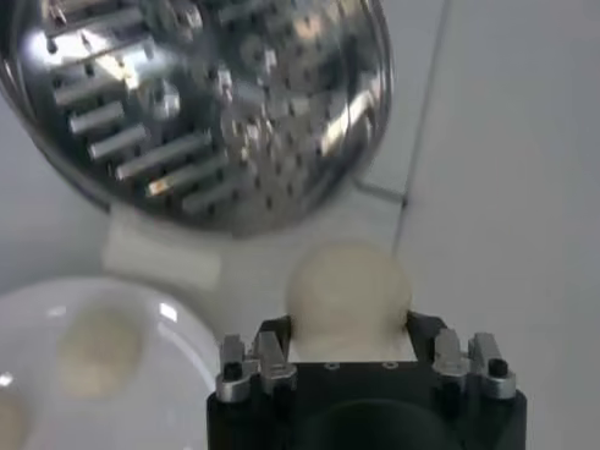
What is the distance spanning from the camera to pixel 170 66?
0.349m

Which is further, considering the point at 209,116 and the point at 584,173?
the point at 584,173

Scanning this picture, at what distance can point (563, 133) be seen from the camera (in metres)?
0.657

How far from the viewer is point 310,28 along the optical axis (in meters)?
0.373

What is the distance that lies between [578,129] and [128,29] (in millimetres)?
721

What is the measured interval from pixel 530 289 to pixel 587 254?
156 mm

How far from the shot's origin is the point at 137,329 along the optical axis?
17.97 inches

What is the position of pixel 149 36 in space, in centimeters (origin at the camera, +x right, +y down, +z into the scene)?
(-12.2, -15.4, 34.2)

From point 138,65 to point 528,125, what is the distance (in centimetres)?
59.3

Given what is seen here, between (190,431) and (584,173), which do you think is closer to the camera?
(190,431)

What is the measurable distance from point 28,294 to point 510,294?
63.0 centimetres

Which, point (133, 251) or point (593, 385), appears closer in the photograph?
point (133, 251)

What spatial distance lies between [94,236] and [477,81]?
592 mm

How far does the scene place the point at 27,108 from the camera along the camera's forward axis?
29.4cm

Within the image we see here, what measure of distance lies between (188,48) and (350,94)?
0.145 m

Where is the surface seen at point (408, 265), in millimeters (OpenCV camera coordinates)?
(158, 59, 572)

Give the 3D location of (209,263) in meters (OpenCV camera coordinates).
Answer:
(-0.108, 0.047, 0.496)

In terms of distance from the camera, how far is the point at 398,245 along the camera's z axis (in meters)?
0.583

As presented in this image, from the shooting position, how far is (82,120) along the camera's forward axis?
32.0 cm

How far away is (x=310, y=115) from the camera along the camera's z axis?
1.247ft

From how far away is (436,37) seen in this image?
649mm

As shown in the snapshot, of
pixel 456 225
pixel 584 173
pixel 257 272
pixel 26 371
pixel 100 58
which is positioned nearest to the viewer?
pixel 100 58

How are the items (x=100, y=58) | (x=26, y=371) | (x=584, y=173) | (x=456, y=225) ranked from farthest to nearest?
(x=584, y=173) → (x=456, y=225) → (x=26, y=371) → (x=100, y=58)
